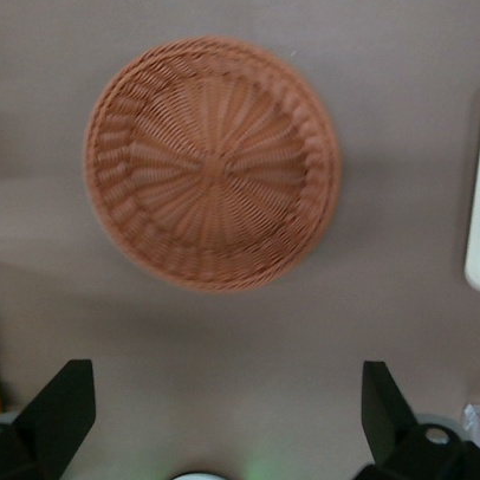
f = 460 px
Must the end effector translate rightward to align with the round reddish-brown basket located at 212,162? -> No
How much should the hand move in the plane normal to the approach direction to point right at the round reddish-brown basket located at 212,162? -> 0.051 m to the left; 0.057 m up
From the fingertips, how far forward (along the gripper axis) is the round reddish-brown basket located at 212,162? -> About 0.412 m
